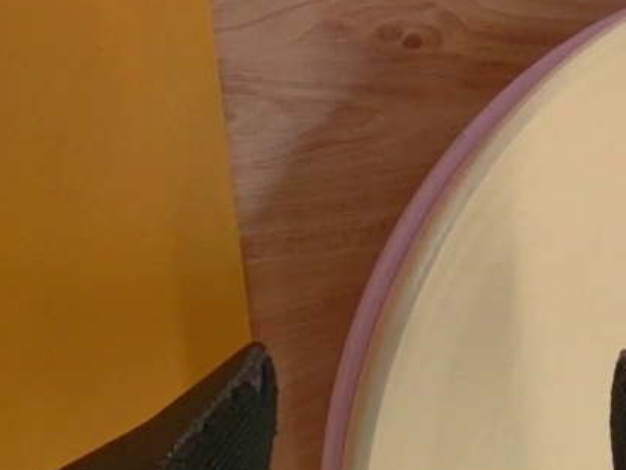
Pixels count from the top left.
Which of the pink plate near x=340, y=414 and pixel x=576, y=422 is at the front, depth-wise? The pink plate near x=340, y=414
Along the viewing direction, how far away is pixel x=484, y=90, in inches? Approximately 8.1 inches
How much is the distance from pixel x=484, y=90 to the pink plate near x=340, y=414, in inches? Approximately 3.0 inches
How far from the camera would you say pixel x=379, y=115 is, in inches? Approximately 7.8 inches
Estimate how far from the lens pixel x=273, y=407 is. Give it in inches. Approximately 5.7 inches
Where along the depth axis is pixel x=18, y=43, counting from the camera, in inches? Approximately 6.8 inches
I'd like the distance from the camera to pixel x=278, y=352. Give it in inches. Approximately 7.7 inches
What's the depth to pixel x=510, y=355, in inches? Approximately 7.8 inches
